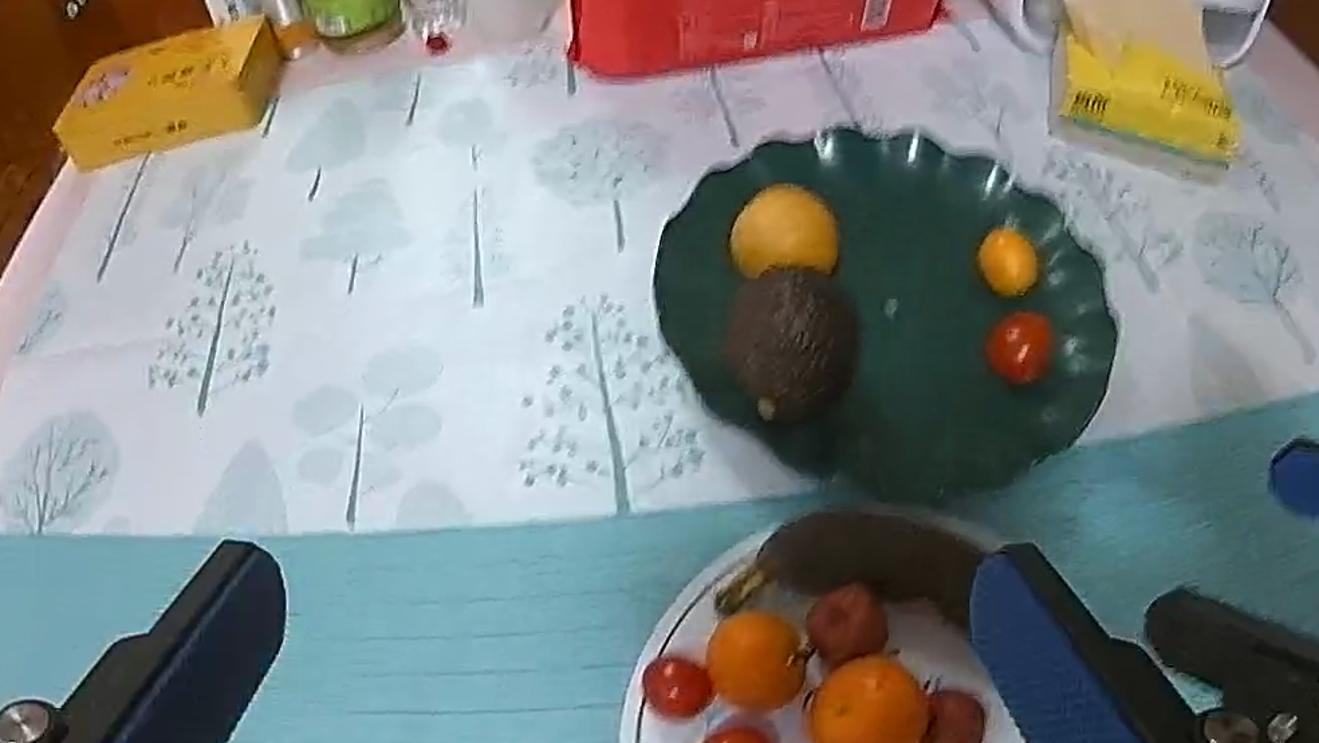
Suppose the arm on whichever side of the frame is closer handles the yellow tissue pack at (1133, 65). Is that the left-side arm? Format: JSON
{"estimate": "no"}
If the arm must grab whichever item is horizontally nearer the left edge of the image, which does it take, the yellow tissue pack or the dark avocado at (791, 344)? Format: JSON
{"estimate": "the dark avocado"}
